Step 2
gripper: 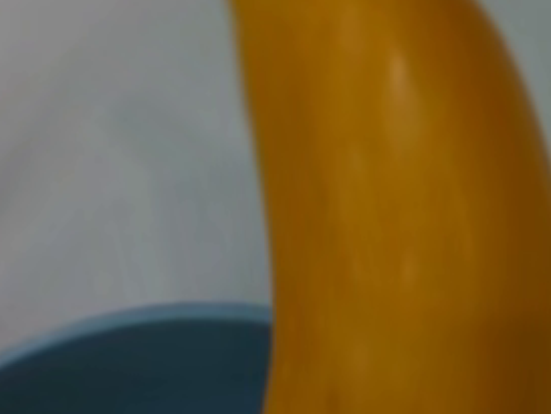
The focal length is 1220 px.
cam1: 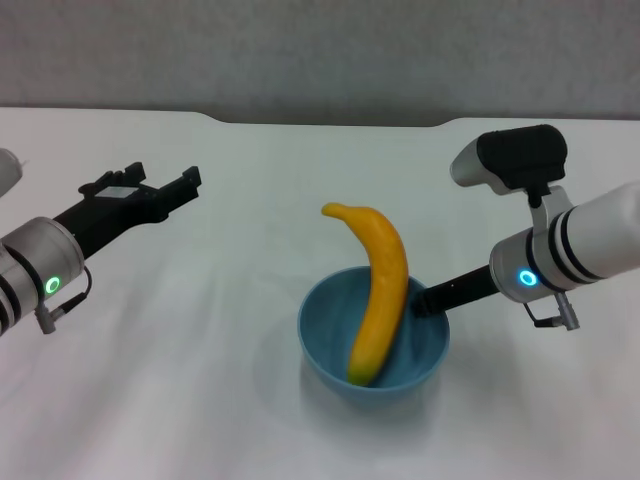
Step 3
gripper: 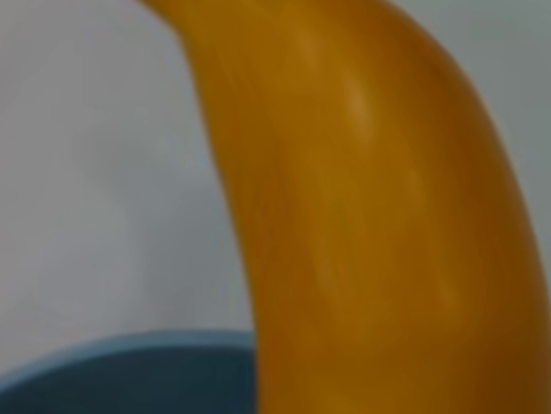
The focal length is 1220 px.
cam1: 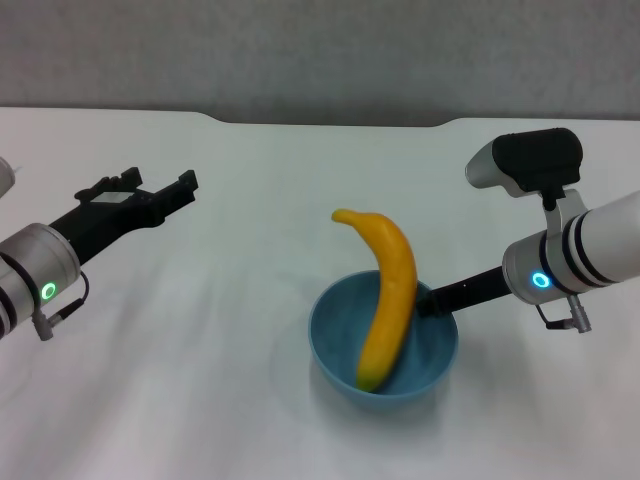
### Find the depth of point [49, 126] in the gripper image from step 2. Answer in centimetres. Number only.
31.0

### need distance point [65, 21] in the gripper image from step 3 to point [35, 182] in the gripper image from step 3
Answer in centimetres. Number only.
4.6

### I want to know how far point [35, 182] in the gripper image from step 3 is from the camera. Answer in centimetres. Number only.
29.4

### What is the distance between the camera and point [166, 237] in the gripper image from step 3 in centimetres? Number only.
27.5

